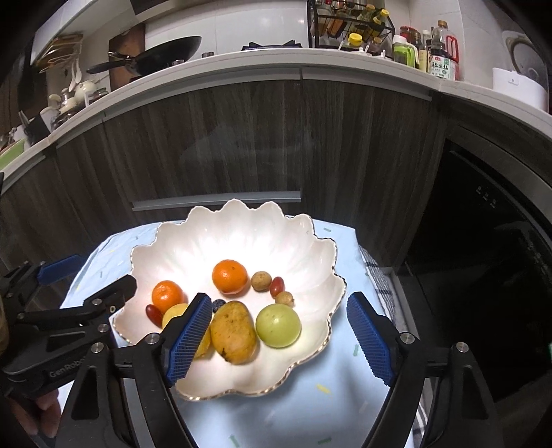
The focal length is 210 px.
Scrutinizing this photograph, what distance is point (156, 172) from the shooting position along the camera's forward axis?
54.5 centimetres

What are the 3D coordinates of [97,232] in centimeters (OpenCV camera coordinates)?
(-82.3, -2.4, 70.4)

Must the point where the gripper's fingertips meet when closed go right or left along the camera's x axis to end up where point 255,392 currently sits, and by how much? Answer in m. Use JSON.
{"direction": "left", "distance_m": 0.020}

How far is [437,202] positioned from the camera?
483 mm

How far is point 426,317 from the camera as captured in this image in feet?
1.751

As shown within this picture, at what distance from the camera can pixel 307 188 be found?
584mm

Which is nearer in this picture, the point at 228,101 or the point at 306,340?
the point at 306,340

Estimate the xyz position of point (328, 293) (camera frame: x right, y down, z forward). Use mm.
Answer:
(54, 61, 223)

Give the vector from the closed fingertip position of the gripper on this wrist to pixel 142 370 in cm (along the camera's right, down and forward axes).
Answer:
(-5.0, 1.1, -7.6)

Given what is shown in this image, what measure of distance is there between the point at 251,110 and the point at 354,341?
0.507 metres

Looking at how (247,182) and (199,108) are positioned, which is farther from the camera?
(247,182)

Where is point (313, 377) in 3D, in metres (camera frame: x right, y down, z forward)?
(0.037, 0.152, 0.193)

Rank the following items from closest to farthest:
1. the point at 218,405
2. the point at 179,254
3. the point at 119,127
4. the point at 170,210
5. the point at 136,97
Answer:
the point at 218,405, the point at 179,254, the point at 136,97, the point at 119,127, the point at 170,210

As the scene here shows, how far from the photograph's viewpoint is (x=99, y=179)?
538 mm

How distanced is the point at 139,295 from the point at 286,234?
23.0cm

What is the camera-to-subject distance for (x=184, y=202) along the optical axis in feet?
2.000

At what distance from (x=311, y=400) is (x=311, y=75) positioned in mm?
580

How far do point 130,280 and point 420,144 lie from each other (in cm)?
67.8

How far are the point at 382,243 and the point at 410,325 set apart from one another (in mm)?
331

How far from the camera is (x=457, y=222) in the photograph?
404 mm

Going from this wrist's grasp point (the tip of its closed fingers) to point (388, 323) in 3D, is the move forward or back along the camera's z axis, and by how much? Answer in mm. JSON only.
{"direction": "back", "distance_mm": 47}

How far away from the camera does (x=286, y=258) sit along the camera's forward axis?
0.306m

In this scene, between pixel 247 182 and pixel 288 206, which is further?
pixel 288 206

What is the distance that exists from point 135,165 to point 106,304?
1.981 ft

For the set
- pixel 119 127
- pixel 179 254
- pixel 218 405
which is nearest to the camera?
pixel 218 405

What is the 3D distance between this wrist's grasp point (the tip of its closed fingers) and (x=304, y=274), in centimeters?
15.2

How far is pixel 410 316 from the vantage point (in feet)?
2.075
